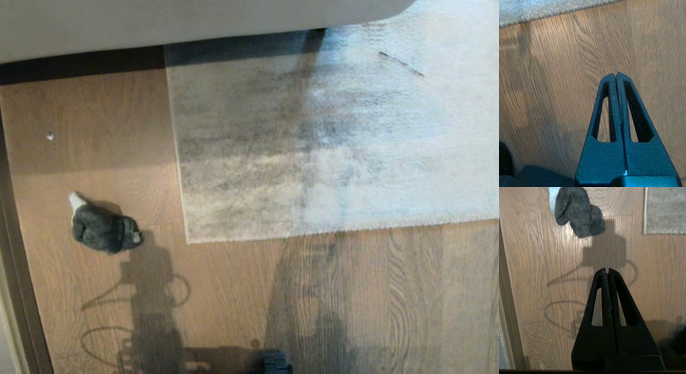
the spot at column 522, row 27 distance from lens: 0.47m
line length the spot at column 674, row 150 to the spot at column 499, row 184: 0.43m
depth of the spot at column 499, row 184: 0.37m
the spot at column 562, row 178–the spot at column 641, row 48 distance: 0.40m
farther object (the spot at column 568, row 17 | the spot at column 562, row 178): the spot at column 562, row 178
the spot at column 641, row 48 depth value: 0.46m
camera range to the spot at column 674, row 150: 0.54m
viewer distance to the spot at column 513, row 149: 0.58m
